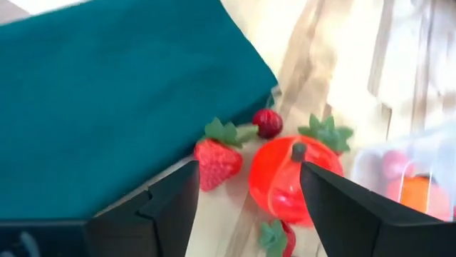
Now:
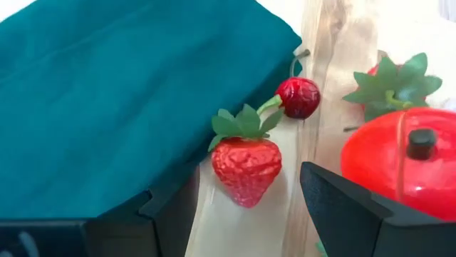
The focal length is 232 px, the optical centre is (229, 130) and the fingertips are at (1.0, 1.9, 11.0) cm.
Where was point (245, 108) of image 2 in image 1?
[231, 124]
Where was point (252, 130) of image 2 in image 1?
[229, 139]
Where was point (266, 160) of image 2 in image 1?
[231, 160]
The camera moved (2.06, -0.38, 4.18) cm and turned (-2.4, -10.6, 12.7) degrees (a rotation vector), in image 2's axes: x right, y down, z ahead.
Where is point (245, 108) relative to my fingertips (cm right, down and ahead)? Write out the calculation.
Match in image 1: (231, 124)
Lens distortion: small
Without the rotation = (231, 124) rotated by (2.4, 10.6, -12.7) degrees = (272, 109)
Parallax in x = 272 - 245 = 27 px
Pixels from centre = 272 - 229 = 43 px
Depth = (focal length × move right - pixels from centre × move ahead) / parallax = (232 × 2.06 - 43 × 4.18) / 27 = (477.92 - 179.74) / 27 = 298.18 / 27 = 11.0 cm
Right of the camera = (x - centre x) × depth / focal length = (245 - 229) × 11.0 / 232 = 0.8 cm
Down from the camera = (y - centre y) × depth / focal length = (108 - 130) × 11.0 / 232 = -1.0 cm
Offset = (right, down, depth) - fingertips = (0.8, -1.0, 11.0) - (1.0, 1.9, 11.0) = (-0.2, -2.9, 0.0) cm
Is that point where the fingertips would close? no
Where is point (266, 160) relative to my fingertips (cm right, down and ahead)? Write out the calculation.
Match in image 1: (231, 160)
Lens distortion: small
Without the rotation = (231, 160) rotated by (2.4, 10.6, -12.7) degrees = (280, 145)
Parallax in y = 145 - 160 = -15 px
Pixels from centre = 145 - 130 = 15 px
Depth = (focal length × move down - pixels from centre × move ahead) / parallax = (232 × (-0.38) - 15 × 4.18) / (-15) = (-88.16 - 62.7) / (-15) = -150.86 / (-15) = 10.1 cm
Right of the camera = (x - centre x) × depth / focal length = (266 - 229) × 10.1 / 232 = 1.6 cm
Down from the camera = (y - centre y) × depth / focal length = (160 - 130) × 10.1 / 232 = 1.3 cm
Offset = (right, down, depth) - fingertips = (1.6, 1.3, 10.1) - (1.0, 1.9, 11.0) = (0.6, -0.6, -0.9) cm
Is that point where the fingertips would close? yes
